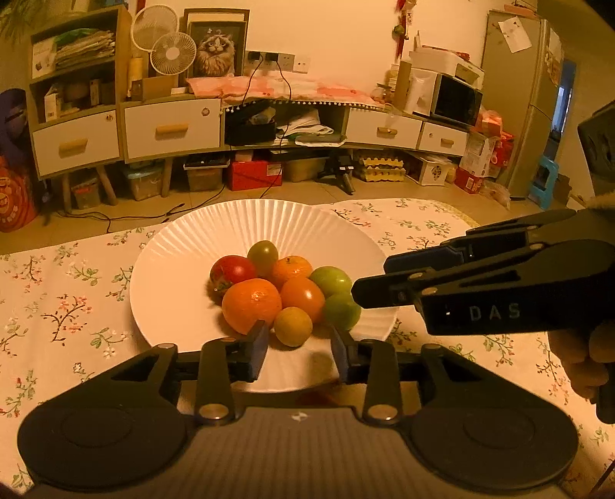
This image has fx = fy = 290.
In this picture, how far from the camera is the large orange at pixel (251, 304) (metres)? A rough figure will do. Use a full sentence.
Seen from the camera, the large orange at pixel (251, 304) lies at a depth of 0.19 m.
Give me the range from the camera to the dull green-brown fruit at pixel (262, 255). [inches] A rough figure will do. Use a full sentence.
The dull green-brown fruit at pixel (262, 255) is at a depth of 10 in.
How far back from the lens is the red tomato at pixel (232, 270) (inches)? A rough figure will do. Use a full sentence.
From where the picture was taken, the red tomato at pixel (232, 270) is about 9 in away.
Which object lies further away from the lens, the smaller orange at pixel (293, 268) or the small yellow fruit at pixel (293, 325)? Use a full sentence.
Comparing the small yellow fruit at pixel (293, 325) and the smaller orange at pixel (293, 268), the more distant object is the smaller orange.
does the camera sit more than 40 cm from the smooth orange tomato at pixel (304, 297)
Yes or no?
No
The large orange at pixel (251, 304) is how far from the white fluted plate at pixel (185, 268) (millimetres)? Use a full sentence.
The Euclidean distance from the white fluted plate at pixel (185, 268) to the large orange at pixel (251, 304) measures 85 mm.
